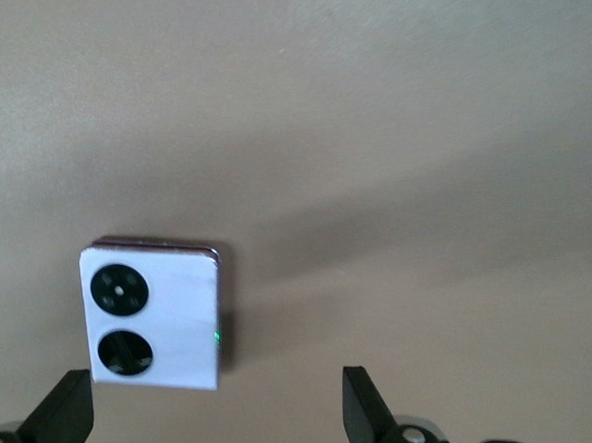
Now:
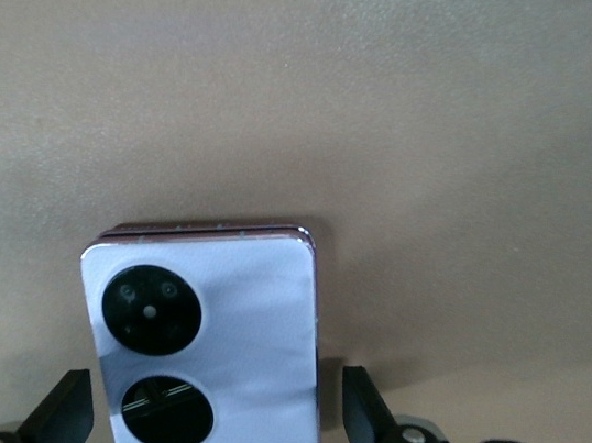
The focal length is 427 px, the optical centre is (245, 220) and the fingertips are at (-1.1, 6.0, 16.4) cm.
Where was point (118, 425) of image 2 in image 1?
[94, 358]
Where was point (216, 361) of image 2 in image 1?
[157, 324]
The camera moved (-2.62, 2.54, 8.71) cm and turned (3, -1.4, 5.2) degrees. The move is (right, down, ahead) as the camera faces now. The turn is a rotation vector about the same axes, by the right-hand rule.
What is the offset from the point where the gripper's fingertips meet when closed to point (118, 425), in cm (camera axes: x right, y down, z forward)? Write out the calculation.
In image 1: (94, 358)
Lens distortion: small
With the camera's turn undone = (94, 358) rotated by (-3, 1.4, -5.2) degrees = (117, 395)
Shift in y = 395 - 425 = -30 px
Pixels from centre = 395 - 220 = 175 px
Depth = (focal length * move down - pixels from centre * move ahead) / shift = (427 * 2.54 - 175 * 8.71) / (-30) = (1084.58 - 1524.25) / (-30) = -439.67 / (-30) = 14.7 cm
Right of the camera = (x - centre x) * depth / focal length = (118 - 245) * 14.7 / 427 = -4.4 cm
Down from the camera = (y - centre y) * depth / focal length = (425 - 220) * 14.7 / 427 = 7.1 cm
Offset = (right, down, depth) - fingertips = (-4.4, 7.1, 14.7) - (-1.1, 6.0, 16.4) = (-3.3, 1.1, -1.7) cm
Between the fingers? maybe
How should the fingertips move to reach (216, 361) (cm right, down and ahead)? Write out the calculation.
In image 1: (157, 324)
Lens distortion: small
With the camera's turn undone = (157, 324) rotated by (-3, 1.4, -5.2) degrees = (177, 355)
Shift in x = 177 - 216 = -39 px
Pixels from centre = 177 - 245 = -68 px
Depth = (focal length * move right - pixels from centre * move ahead) / shift = (427 * (-2.62) - (-68) * 8.71) / (-39) = (-1118.74 - (-592.28)) / (-39) = -526.46 / (-39) = 13.5 cm
Right of the camera = (x - centre x) * depth / focal length = (216 - 245) * 13.5 / 427 = -0.9 cm
Down from the camera = (y - centre y) * depth / focal length = (361 - 220) * 13.5 / 427 = 4.5 cm
Offset = (right, down, depth) - fingertips = (-0.9, 4.5, 13.5) - (-1.1, 6.0, 16.4) = (0.2, -1.5, -2.9) cm
Between the fingers? no
